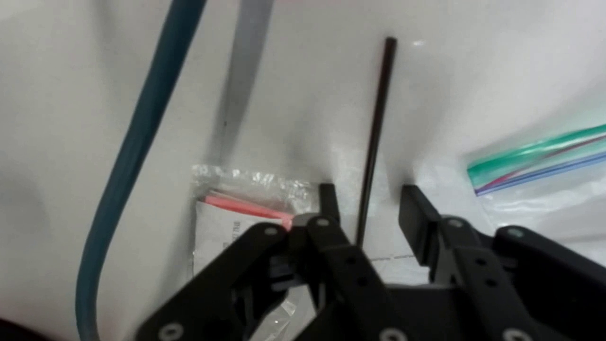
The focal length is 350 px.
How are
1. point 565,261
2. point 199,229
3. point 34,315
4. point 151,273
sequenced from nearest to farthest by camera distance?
point 565,261 → point 199,229 → point 151,273 → point 34,315

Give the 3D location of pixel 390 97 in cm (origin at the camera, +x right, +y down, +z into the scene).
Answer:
(3.4, -3.0, 14.0)

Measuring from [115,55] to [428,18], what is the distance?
4.52 inches

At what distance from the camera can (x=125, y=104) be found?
0.14 m

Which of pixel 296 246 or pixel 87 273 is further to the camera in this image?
pixel 87 273

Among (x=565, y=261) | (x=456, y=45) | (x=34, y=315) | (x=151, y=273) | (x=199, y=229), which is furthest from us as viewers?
(x=34, y=315)

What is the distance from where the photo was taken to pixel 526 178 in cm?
16.3

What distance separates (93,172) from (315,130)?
0.349ft

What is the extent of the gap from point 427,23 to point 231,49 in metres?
0.07

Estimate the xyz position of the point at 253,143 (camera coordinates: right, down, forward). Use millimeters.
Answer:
(-23, -12, 152)

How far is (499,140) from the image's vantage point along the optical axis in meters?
0.15

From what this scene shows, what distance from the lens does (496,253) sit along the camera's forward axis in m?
0.12

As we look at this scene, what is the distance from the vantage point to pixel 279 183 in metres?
0.17

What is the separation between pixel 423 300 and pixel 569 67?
0.358 ft

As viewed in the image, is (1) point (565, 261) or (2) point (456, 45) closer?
(1) point (565, 261)

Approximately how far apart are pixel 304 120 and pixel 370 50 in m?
0.04

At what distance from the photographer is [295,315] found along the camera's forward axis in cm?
22.5

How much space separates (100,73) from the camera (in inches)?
5.28

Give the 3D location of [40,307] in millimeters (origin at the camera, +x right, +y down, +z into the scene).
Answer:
(-177, 90, 233)

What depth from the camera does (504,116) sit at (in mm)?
144

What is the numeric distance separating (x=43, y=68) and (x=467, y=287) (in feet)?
0.54

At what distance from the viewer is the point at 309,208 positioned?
0.17 m

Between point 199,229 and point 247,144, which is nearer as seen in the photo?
point 247,144
